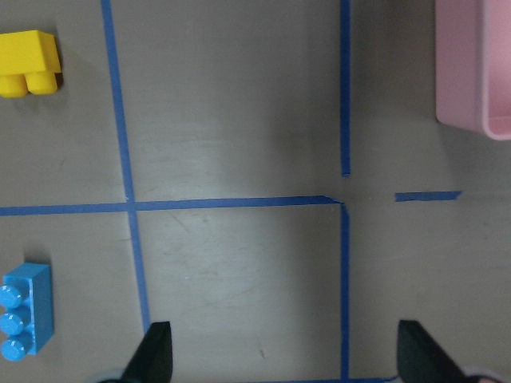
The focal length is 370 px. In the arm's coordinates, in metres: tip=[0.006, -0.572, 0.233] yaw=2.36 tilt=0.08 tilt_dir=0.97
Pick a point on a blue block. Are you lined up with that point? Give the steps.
Blue block: at (25, 291)
Where the gripper would land: (266, 201)
Offset right in the picture: about -0.263 m
Offset up in the picture: about -0.087 m
Picture right, in the arm's axes = (cos(yaw), sin(yaw)) = (cos(2.36), sin(2.36)) = (-0.710, 0.704)
Picture up, in the arm's axes = (-sin(yaw), cos(yaw)) = (-0.704, -0.710)
Move = offset right * picture right + offset up * picture up = -0.263 * (-0.710, 0.704) + (-0.087) * (-0.704, -0.710) = (0.248, -0.123) m
New position = tip + move = (0.006, -0.572) + (0.248, -0.123) = (0.254, -0.695) m
Length of the move = sqrt(0.248^2 + (-0.123)^2) = 0.277 m
Lined up (within 0.02 m)? 0.277 >= 0.02, so no
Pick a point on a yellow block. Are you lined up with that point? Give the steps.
Yellow block: at (29, 57)
Where the gripper would land: (266, 201)
Offset right in the picture: about -0.224 m
Offset up in the picture: about 0.153 m
Picture right, in the arm's axes = (cos(yaw), sin(yaw)) = (cos(2.36), sin(2.36)) = (-0.710, 0.704)
Picture up, in the arm's axes = (-sin(yaw), cos(yaw)) = (-0.704, -0.710)
Move = offset right * picture right + offset up * picture up = -0.224 * (-0.710, 0.704) + 0.153 * (-0.704, -0.710) = (0.051, -0.266) m
New position = tip + move = (0.006, -0.572) + (0.051, -0.266) = (0.057, -0.838) m
Length of the move = sqrt(0.051^2 + (-0.266)^2) = 0.271 m
Lined up (within 0.02 m)? 0.271 >= 0.02, so no
